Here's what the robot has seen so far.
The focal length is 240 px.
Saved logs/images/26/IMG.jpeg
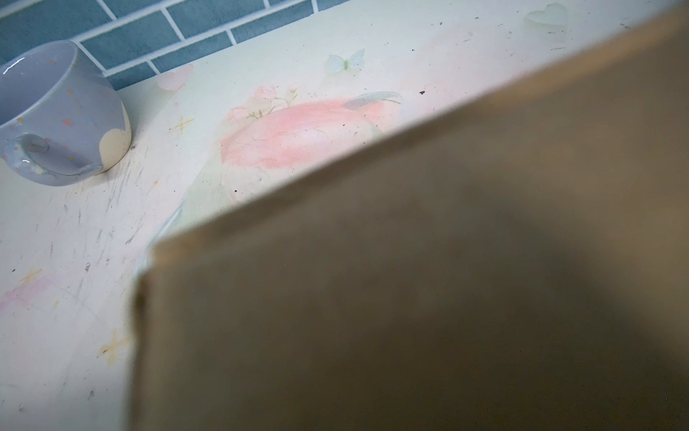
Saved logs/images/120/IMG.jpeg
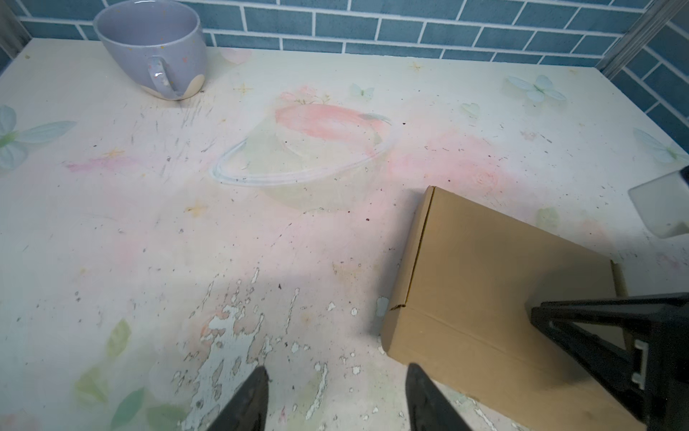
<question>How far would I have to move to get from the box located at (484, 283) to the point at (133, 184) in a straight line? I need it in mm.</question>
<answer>Best guess: 397 mm.</answer>
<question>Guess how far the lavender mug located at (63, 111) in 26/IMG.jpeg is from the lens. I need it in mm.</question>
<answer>Looks like 208 mm.</answer>
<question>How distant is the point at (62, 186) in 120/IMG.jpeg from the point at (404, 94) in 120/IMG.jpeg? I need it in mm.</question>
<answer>Straight line: 498 mm.</answer>
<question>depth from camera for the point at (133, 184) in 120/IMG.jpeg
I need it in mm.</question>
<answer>288 mm from the camera.</answer>
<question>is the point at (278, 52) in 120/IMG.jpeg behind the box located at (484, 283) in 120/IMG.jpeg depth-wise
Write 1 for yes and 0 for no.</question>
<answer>1</answer>
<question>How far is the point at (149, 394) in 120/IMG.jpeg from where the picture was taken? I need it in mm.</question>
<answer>197 mm.</answer>
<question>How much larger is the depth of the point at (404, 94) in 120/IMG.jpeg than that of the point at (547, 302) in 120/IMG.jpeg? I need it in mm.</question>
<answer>That's about 220 mm.</answer>
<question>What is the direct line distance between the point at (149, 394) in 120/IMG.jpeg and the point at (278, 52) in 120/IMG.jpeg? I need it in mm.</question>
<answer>Roughly 510 mm in a straight line.</answer>
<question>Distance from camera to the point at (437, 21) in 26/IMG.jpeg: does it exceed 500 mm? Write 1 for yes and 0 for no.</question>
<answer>0</answer>
